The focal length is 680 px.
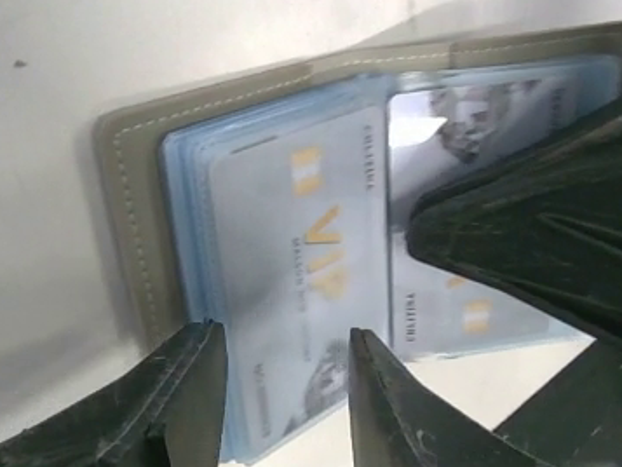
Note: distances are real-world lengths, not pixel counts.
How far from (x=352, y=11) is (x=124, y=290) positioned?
0.092 meters

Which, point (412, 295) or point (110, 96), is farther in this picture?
point (412, 295)

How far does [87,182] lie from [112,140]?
11 millimetres

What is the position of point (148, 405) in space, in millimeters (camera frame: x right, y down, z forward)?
(-23, 24, 94)

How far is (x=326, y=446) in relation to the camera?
0.229 meters

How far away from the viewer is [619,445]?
40.3 centimetres

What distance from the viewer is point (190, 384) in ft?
0.348

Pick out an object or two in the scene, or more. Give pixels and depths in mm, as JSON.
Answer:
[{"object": "VIP card", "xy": [302, 263], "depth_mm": 178}]

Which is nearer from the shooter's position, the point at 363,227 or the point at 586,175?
the point at 586,175

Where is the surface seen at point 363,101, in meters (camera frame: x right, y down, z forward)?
(0.013, -0.034, 0.177)

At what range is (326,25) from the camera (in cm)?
17.6

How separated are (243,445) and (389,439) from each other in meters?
0.110

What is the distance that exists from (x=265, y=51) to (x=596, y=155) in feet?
0.277

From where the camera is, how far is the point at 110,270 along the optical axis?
15.8 centimetres

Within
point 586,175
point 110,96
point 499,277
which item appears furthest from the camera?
point 499,277

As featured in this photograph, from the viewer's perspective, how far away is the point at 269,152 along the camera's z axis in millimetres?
162

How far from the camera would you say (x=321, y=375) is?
7.66 inches

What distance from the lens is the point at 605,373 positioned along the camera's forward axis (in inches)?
14.11
